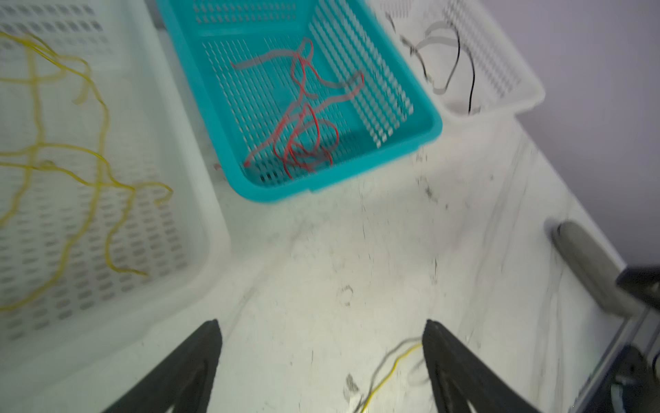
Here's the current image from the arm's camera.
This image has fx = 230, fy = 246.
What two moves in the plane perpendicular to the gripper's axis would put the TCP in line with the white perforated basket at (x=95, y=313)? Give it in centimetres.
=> left 21.2 cm, down 9.5 cm
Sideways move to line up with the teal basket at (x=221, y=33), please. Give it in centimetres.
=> left 15.8 cm
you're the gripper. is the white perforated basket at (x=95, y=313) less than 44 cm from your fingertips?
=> yes
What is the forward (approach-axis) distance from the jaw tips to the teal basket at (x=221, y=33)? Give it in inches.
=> 15.2 in
